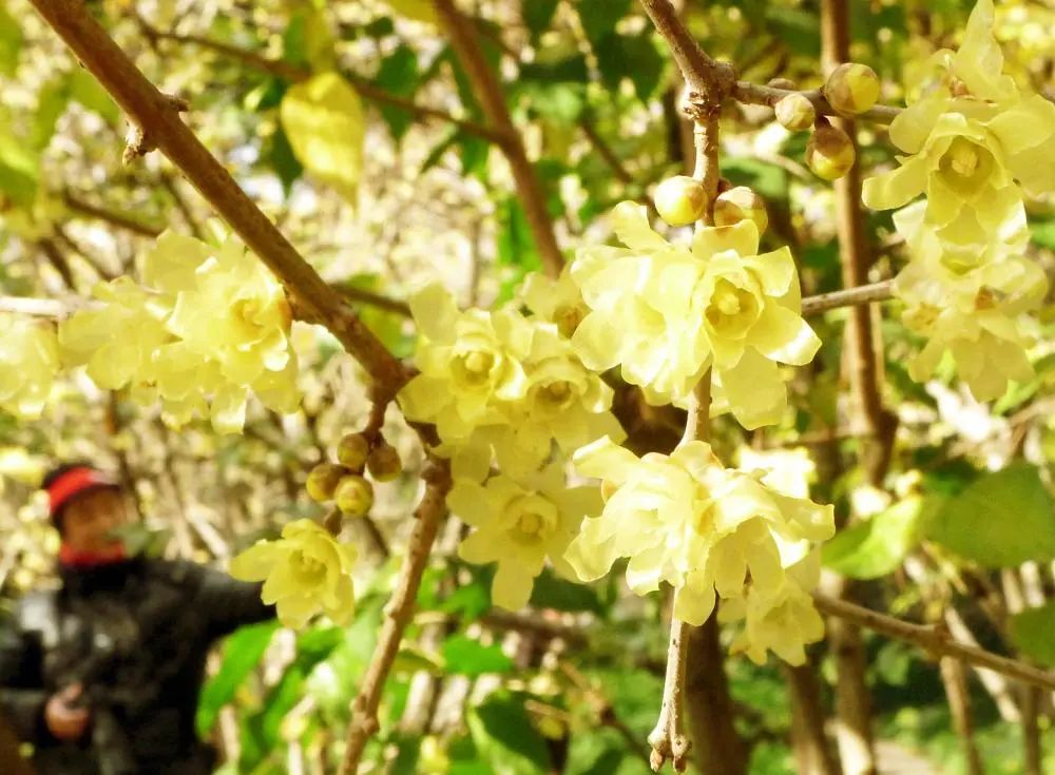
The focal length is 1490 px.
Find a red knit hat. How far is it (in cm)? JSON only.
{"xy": [75, 486], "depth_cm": 424.7}
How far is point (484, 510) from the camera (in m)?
1.84
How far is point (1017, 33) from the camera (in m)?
4.10
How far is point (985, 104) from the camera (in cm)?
158.2
